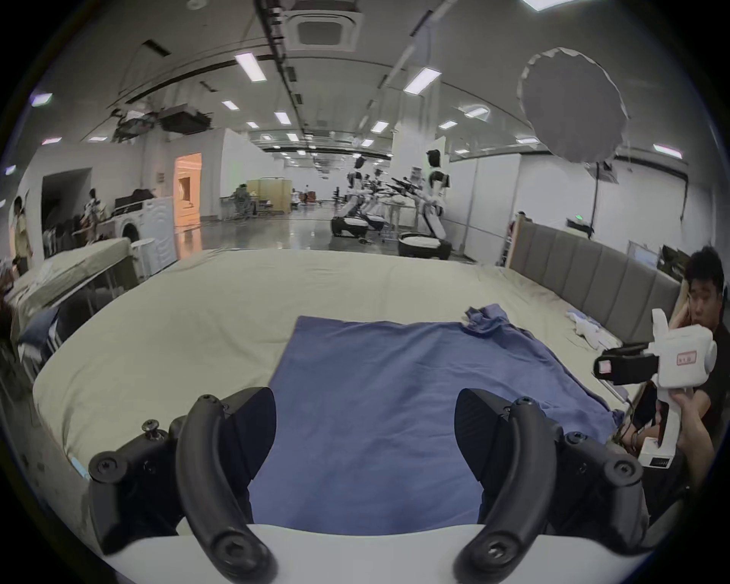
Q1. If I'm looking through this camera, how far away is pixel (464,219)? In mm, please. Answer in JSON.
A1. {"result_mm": 3471}

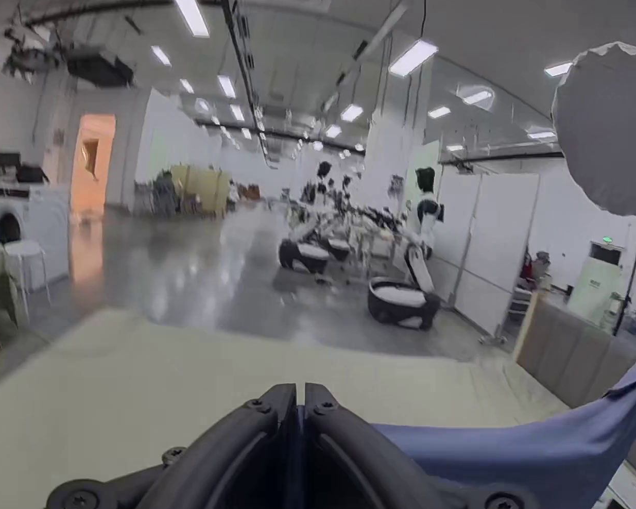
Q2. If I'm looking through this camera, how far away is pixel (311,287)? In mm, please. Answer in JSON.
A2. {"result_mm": 3565}

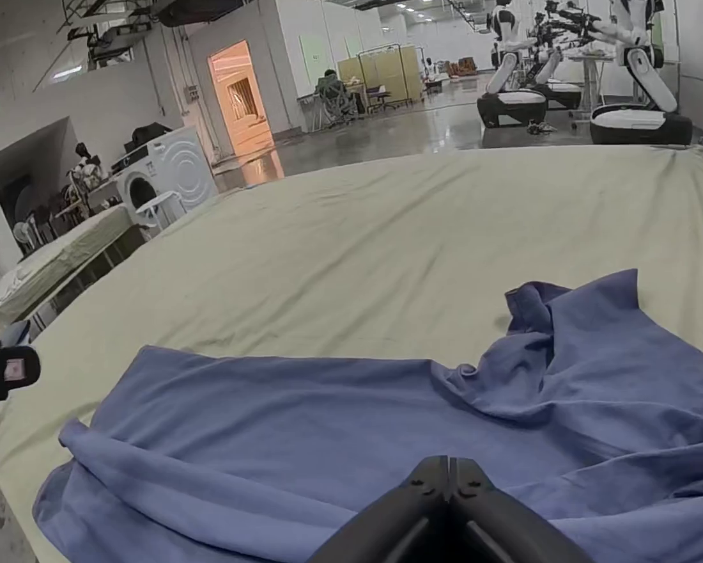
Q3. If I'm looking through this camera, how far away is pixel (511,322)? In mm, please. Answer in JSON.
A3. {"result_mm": 303}

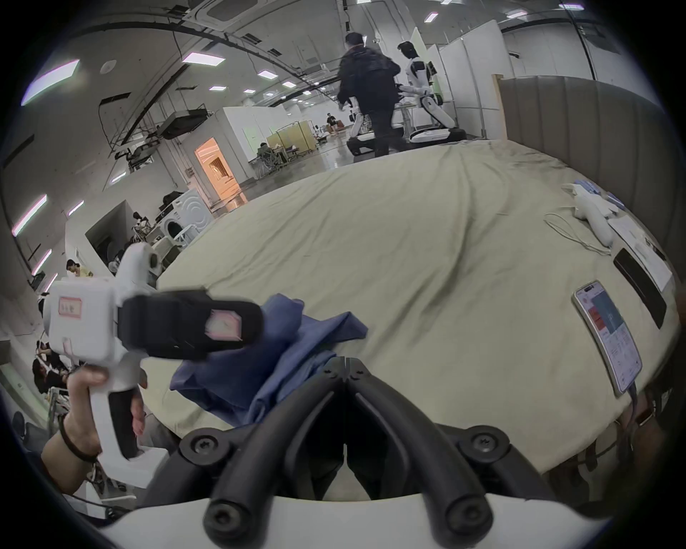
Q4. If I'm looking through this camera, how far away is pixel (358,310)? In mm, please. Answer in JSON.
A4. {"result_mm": 255}

